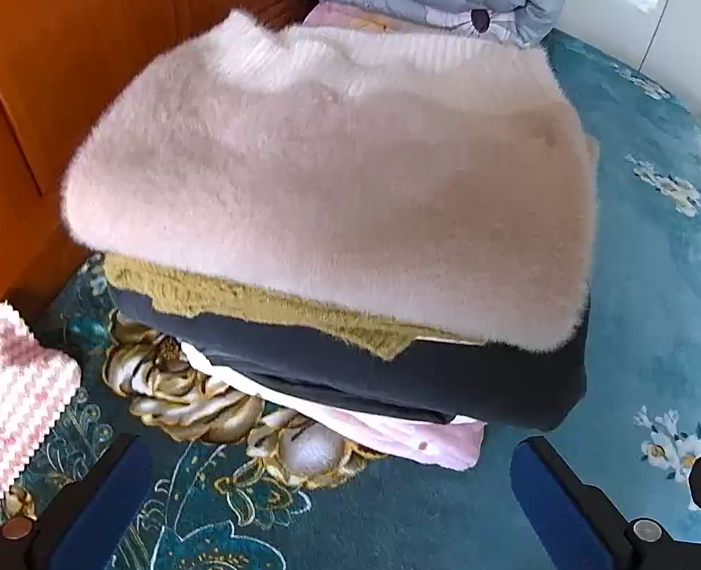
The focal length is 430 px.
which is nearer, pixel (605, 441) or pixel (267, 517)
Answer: Pixel (267, 517) is nearer.
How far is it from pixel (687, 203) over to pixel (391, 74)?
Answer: The distance is about 32.0 inches.
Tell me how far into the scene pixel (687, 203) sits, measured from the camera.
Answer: Depth: 27.7 inches.
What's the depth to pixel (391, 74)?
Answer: Pixel (391, 74) sits about 10.7 inches away.
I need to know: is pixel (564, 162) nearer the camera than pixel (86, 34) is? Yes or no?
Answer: Yes.
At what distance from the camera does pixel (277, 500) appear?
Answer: I'd say 14.4 inches.
